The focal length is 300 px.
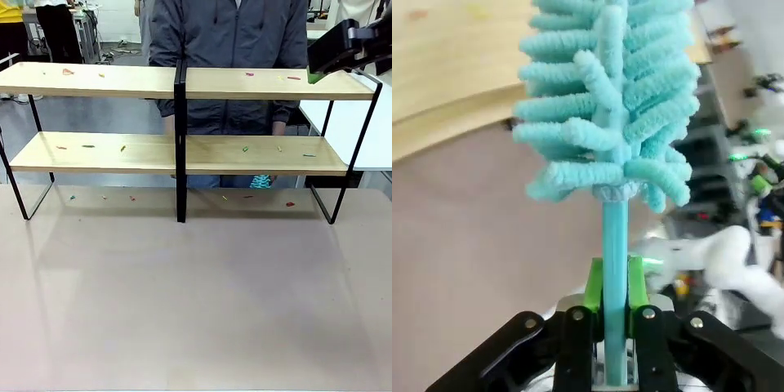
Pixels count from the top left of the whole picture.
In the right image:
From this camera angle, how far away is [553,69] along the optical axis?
0.098 m

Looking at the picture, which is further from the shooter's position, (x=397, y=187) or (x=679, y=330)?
(x=397, y=187)

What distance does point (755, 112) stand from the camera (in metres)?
2.166

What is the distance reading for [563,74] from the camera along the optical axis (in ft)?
0.317

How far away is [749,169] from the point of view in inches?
71.87

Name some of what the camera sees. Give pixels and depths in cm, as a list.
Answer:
- teal duster [612,107]: 9.3 cm
- shelves [422,66]: 24.3 cm

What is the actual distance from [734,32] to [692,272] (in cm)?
194.3

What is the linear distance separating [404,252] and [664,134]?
1.874ft

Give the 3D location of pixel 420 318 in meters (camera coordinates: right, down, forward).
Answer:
(-0.344, 0.243, 0.501)

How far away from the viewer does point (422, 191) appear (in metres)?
0.535

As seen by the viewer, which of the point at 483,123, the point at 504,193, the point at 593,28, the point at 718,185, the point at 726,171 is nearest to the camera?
the point at 593,28

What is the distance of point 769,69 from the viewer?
258.5cm

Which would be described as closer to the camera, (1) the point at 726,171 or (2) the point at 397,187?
(2) the point at 397,187

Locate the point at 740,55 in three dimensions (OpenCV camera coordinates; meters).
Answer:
(1.292, -1.227, 2.127)

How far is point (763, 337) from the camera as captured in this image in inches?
103.07

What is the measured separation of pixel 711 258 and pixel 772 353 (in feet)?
8.465

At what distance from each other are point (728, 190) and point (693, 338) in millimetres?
2452

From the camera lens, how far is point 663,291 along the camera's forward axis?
3.886 ft
